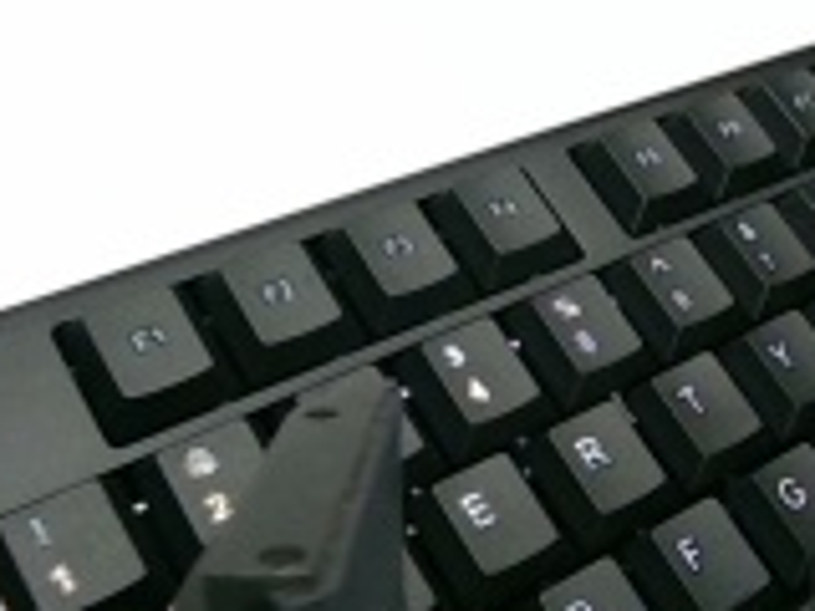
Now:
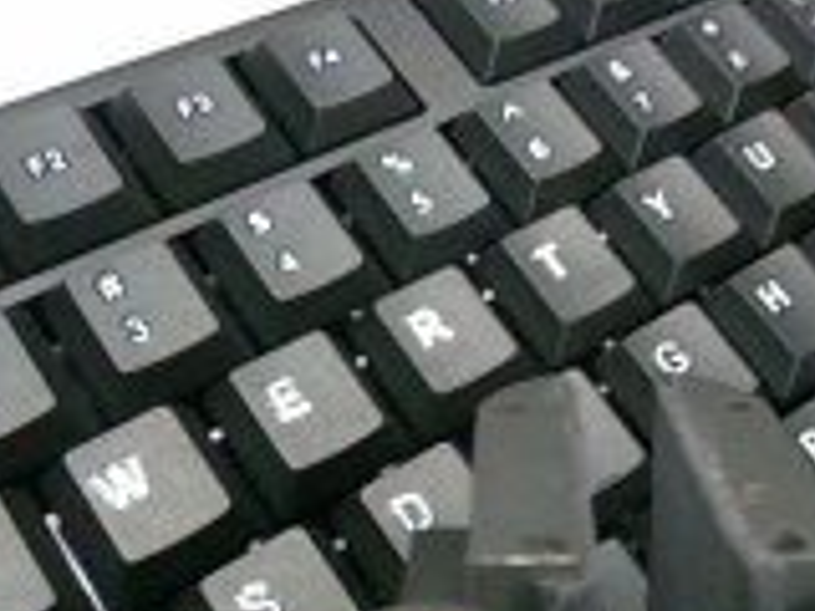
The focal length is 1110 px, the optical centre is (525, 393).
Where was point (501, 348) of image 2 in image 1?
[652, 477]
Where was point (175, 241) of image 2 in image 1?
[381, 366]
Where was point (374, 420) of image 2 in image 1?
[550, 534]
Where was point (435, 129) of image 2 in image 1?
[593, 276]
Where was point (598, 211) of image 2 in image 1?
[730, 357]
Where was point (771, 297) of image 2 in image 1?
out of view
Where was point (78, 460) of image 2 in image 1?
hidden
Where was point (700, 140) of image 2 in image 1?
[812, 296]
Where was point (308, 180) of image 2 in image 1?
[490, 317]
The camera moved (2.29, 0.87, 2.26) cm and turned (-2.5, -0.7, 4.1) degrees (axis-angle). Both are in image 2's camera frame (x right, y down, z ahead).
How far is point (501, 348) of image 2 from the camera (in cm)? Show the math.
Same point in image 1: (652, 477)
Lens distortion: small
With the camera's turn undone = (652, 477) rotated by (2.5, 0.7, -4.1) degrees = (669, 419)
Disparity in x = 669 − 501 = 168 px
Pixels from centre = 669 − 525 = 144 px
Depth = (focal length × move right − pixels from centre × move ahead) / disparity = (1110 × 2.29 − 144 × 2.26) / 168 = (2541.9 − 325.44) / 168 = 2216.46 / 168 = 13.2 cm
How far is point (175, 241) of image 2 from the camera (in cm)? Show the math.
Same point in image 1: (381, 366)
Lens distortion: small
With the camera's turn undone = (381, 366) rotated by (2.5, 0.7, -4.1) degrees = (391, 327)
Disparity in x = 391 − 175 = 216 px
Pixels from centre = 391 − 525 = -134 px
Depth = (focal length × move right − pixels from centre × move ahead) / disparity = (1110 × 2.29 − (-134) × 2.26) / 216 = (2541.9 − (-302.84)) / 216 = 2844.74 / 216 = 13.2 cm
